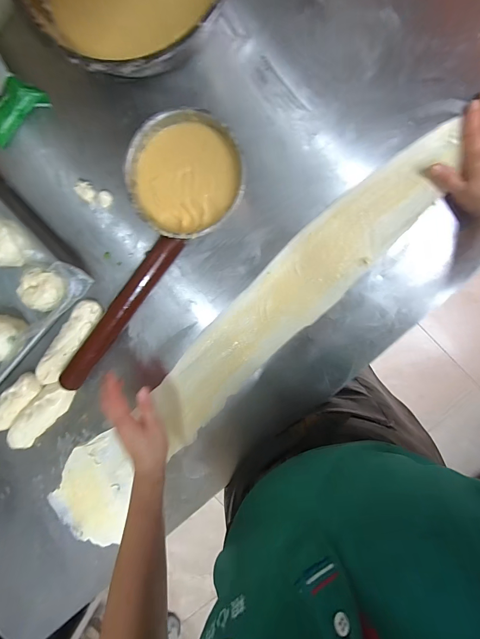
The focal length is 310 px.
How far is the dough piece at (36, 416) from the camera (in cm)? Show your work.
Opposite edges: (65, 389), (10, 448)
True size ≈ 14.3 cm
Size in the image = √((65 - 10)² + (448 - 389)²) = 81 px
Depth = focal length × true size / size in the image = 310 × 14.3 / 81 = 54.7 cm
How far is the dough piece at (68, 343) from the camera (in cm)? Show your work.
Opposite edges: (95, 301), (40, 383)
True size ≈ 16.9 cm
Size in the image = √((95 - 40)² + (383 - 301)²) = 99 px
Depth = focal length × true size / size in the image = 310 × 16.9 / 99 = 52.9 cm
